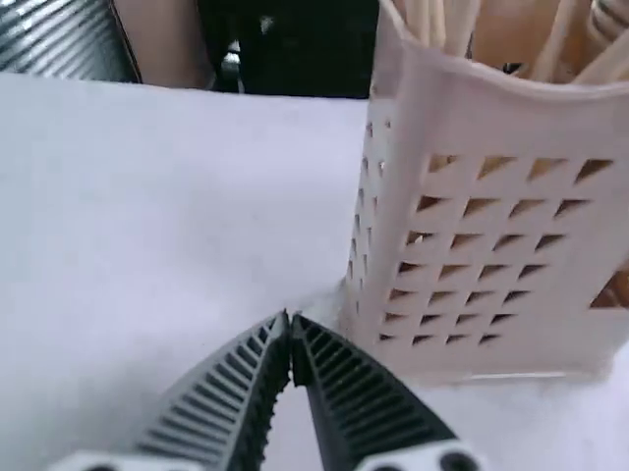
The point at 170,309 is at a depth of 25.2 cm.
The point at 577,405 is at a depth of 22.2 cm.
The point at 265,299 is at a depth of 26.0 cm.
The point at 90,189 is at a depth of 32.2 cm.
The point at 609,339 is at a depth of 21.4 cm.
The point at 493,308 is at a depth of 19.1 cm.
